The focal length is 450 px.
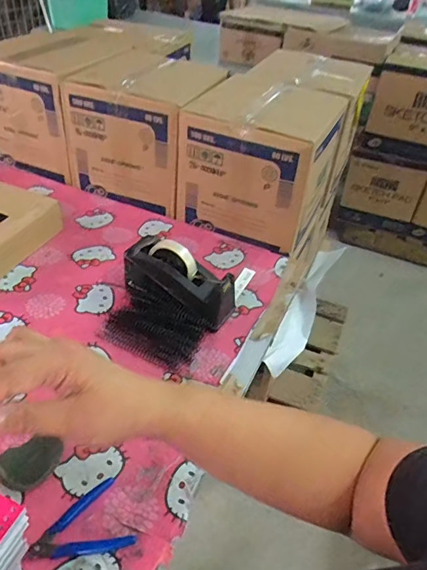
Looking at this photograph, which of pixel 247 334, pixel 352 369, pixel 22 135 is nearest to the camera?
pixel 247 334

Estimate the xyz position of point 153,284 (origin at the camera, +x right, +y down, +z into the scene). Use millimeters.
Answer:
(-105, -2, 792)

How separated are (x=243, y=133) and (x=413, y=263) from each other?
5.116 ft

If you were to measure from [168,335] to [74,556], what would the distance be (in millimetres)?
338

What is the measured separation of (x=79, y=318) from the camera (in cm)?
79.2

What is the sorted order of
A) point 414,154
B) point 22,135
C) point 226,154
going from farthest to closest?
point 414,154, point 22,135, point 226,154

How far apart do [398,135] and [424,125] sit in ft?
0.421

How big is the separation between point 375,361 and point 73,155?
128.6cm

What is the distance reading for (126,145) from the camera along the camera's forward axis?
977mm

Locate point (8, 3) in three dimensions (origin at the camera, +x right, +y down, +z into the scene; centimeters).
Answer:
(-95.7, -131.6, 212.0)

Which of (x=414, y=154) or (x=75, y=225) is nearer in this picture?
(x=75, y=225)

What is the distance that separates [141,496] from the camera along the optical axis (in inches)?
22.44

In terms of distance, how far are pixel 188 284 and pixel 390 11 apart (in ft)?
7.970

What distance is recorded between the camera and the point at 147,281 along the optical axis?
31.40 inches

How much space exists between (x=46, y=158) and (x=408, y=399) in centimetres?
148.5

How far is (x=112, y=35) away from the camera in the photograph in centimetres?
109.1

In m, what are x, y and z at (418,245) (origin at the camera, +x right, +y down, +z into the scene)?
(0.944, -0.183, 2.092)

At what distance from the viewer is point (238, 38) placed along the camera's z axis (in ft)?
6.212

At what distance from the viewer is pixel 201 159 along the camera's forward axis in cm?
91.0

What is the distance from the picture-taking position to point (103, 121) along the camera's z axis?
37.98 inches

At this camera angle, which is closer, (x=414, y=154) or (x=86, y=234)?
(x=86, y=234)

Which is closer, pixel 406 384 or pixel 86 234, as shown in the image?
pixel 86 234

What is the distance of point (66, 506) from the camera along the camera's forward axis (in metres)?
0.554
